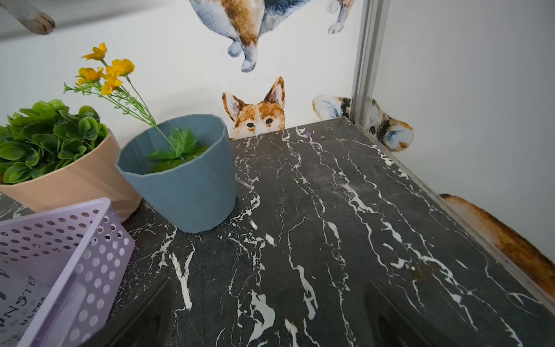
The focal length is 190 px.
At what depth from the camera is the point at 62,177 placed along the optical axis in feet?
0.790

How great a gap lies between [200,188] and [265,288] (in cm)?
13.1

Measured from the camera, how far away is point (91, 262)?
0.202m

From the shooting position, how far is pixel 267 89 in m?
0.447

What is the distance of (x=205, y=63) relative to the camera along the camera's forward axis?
40.3 centimetres

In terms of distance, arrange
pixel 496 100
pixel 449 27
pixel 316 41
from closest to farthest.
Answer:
pixel 496 100 → pixel 449 27 → pixel 316 41

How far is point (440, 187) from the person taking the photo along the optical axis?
329 mm

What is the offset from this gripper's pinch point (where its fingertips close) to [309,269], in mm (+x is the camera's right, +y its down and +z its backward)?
(47, 53, -136)

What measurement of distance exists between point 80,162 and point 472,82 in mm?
520

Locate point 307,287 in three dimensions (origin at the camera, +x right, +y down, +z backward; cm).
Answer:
(4.4, 11.7, -21.7)

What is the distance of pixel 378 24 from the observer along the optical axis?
1.219ft

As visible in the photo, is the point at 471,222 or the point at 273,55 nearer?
the point at 471,222

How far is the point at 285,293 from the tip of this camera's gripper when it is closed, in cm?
14.2

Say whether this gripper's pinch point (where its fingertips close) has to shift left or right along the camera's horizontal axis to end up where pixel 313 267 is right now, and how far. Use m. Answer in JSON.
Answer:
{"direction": "right", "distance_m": 0.053}

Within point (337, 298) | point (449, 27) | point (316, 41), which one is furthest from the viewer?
point (316, 41)

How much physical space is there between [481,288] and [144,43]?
1.941 feet

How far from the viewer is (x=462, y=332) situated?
17.3 centimetres

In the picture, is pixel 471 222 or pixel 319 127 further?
pixel 319 127

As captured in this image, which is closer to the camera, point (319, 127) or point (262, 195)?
point (262, 195)

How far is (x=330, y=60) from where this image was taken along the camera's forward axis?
0.428 meters

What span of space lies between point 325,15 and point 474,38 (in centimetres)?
24.0

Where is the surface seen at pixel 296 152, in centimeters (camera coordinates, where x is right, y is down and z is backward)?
(5.7, -4.5, -40.4)

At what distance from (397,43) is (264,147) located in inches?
12.17

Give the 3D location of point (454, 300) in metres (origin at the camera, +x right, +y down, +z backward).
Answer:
(0.182, 0.114, -0.191)

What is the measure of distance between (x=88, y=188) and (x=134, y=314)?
277mm

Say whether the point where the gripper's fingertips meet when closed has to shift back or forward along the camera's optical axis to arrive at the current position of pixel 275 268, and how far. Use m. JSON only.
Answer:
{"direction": "forward", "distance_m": 0.143}

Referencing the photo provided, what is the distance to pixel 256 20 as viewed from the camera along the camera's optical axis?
373 millimetres
